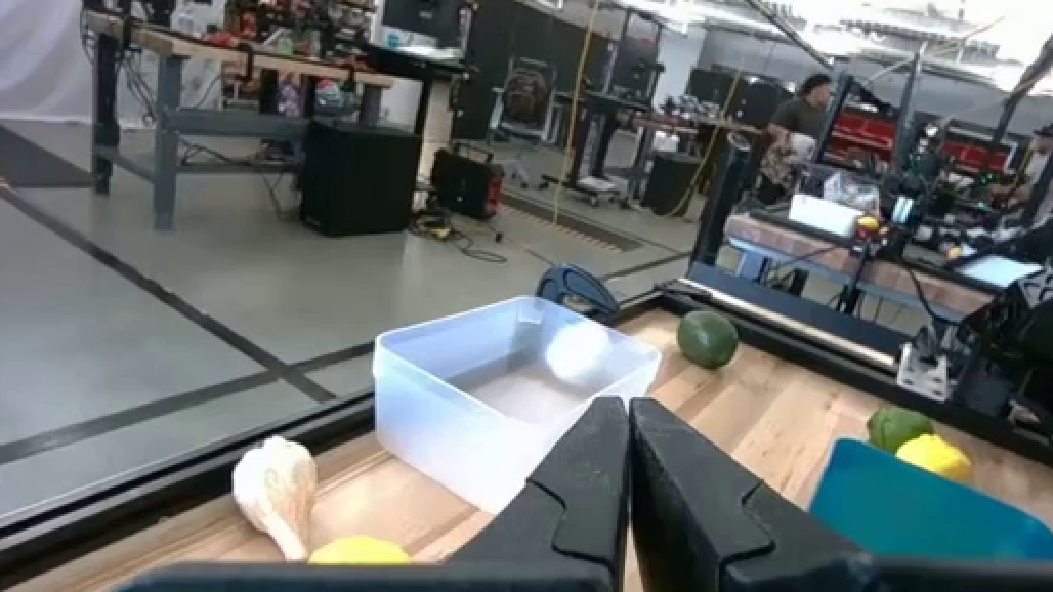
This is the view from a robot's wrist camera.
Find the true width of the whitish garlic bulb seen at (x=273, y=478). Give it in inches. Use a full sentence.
The estimated width of the whitish garlic bulb seen at (x=273, y=478) is 1.4in.
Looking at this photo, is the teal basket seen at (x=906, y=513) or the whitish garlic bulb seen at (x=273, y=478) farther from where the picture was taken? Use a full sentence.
Of the teal basket seen at (x=906, y=513) and the whitish garlic bulb seen at (x=273, y=478), the more distant from the viewpoint is the teal basket.
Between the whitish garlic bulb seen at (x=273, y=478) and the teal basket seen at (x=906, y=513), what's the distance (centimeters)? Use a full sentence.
The vector from the whitish garlic bulb seen at (x=273, y=478) to the teal basket seen at (x=906, y=513) has a length of 37.4cm.
